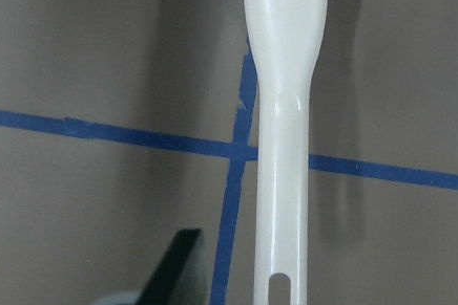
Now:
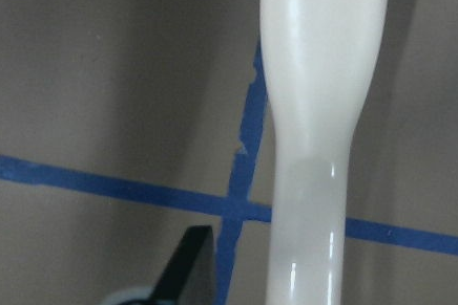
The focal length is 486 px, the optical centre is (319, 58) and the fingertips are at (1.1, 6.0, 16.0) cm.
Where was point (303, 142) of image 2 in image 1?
[277, 89]
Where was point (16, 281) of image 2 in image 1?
[78, 214]
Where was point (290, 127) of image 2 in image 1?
[268, 78]
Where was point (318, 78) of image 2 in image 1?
[285, 41]
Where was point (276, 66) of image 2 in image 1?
[256, 33]
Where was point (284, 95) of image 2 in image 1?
[262, 54]
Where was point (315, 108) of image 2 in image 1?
[285, 62]
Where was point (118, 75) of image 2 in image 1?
[148, 54]
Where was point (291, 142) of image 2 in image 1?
[269, 89]
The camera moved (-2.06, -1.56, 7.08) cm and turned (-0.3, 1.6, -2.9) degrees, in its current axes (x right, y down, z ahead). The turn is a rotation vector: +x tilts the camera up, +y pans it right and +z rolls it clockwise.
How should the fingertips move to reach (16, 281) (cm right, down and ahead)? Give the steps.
Same point in image 1: (78, 214)
Lens distortion: small
Without the rotation = (78, 214) rotated by (0.3, -1.6, 2.9) degrees = (54, 201)
Shift in y = 201 - 281 = -80 px
Pixels from centre = 201 - 58 = 143 px
Depth = (focal length × move down - pixels from centre × move ahead) / shift = (486 × (-1.56) - 143 × 7.08) / (-80) = (-758.16 - 1012.44) / (-80) = -1770.6 / (-80) = 22.1 cm
Right of the camera ≈ -13.9 cm
Down from the camera ≈ 10.3 cm
Offset = (right, down, depth) - fingertips = (-13.9, 10.3, 22.1) - (1.1, 6.0, 16.0) = (-15.0, 4.3, 6.1) cm
Between the fingers? no
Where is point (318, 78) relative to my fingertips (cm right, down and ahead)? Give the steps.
Same point in image 1: (285, 41)
Lens distortion: small
Without the rotation = (285, 41) rotated by (0.3, -1.6, 2.9) degrees = (272, 36)
Shift in x = 272 - 318 = -46 px
Pixels from centre = 272 - 319 = -47 px
Depth = (focal length × move right - pixels from centre × move ahead) / shift = (486 × (-2.06) - (-47) × 7.08) / (-46) = (-1001.16 - (-332.76)) / (-46) = -668.4 / (-46) = 14.5 cm
Right of the camera = (x - centre x) × depth / focal length = (318 - 319) × 14.5 / 486 = 0.0 cm
Down from the camera = (y - centre y) × depth / focal length = (78 - 58) × 14.5 / 486 = 0.6 cm
Offset = (right, down, depth) - fingertips = (0.0, 0.6, 14.5) - (1.1, 6.0, 16.0) = (-1.1, -5.4, -1.5) cm
Between the fingers? no
